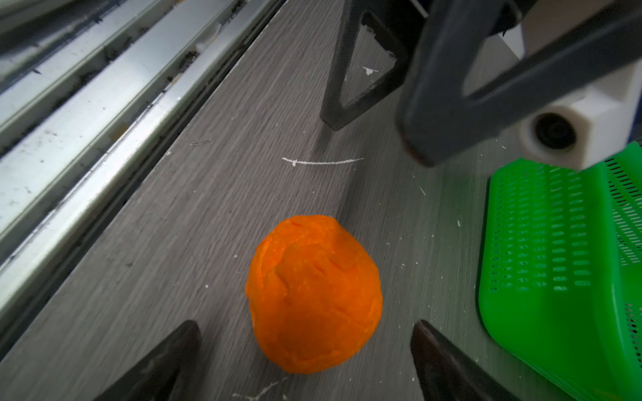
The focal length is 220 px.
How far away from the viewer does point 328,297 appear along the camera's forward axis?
9.0 cm

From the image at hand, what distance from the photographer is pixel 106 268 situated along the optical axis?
115mm

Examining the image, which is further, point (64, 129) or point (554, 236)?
point (554, 236)

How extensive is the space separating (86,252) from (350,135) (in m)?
0.19

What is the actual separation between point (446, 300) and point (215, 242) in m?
0.20

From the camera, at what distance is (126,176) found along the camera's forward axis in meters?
0.13

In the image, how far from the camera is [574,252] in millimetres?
165

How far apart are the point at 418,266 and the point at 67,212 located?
0.793 feet

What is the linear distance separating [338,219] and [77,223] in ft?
0.51

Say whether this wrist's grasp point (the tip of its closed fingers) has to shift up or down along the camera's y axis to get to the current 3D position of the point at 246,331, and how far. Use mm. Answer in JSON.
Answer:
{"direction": "down", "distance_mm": 21}

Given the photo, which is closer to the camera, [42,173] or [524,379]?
[42,173]

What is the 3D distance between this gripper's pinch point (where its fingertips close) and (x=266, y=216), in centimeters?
7.9

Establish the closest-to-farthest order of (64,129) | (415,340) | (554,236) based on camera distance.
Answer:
(415,340)
(64,129)
(554,236)

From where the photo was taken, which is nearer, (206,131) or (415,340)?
(415,340)

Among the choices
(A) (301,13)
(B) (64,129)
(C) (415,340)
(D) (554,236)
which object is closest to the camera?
(C) (415,340)

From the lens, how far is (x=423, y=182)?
0.23 meters

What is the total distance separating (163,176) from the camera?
135mm

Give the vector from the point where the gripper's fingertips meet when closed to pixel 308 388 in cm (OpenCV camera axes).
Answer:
(-0.1, 5.7, 4.5)

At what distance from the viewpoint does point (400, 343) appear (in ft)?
0.57

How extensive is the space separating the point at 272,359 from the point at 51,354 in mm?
99

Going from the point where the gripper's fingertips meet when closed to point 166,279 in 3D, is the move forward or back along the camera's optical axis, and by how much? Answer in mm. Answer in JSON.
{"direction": "forward", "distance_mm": 29}

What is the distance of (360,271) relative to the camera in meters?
0.10

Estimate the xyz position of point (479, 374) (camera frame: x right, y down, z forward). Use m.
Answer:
(0.051, 0.048, 0.067)

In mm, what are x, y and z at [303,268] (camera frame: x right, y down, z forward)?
(-2, 25, 91)

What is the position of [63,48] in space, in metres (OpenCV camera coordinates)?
(-0.139, -0.082, 0.127)

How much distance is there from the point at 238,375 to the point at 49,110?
169 millimetres

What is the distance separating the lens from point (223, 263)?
13.7 cm
